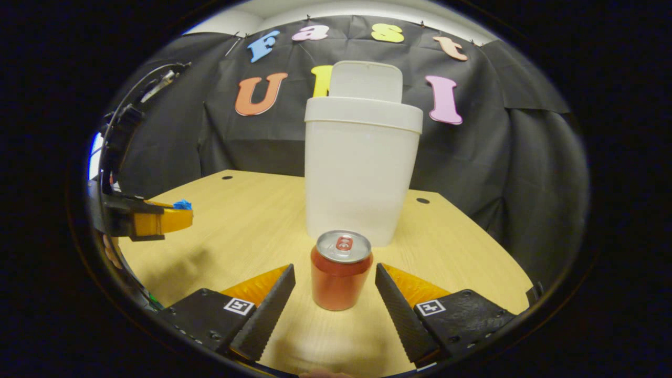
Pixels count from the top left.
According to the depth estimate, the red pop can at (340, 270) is 14 centimeters from the camera.
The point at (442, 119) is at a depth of 56 centimeters.
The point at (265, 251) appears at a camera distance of 28 centimeters.
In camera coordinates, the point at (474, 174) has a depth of 62 centimeters.
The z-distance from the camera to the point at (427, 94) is 55 centimeters.
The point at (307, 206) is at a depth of 32 centimeters.
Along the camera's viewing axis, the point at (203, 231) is 29 centimeters out.
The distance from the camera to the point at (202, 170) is 80 centimeters.
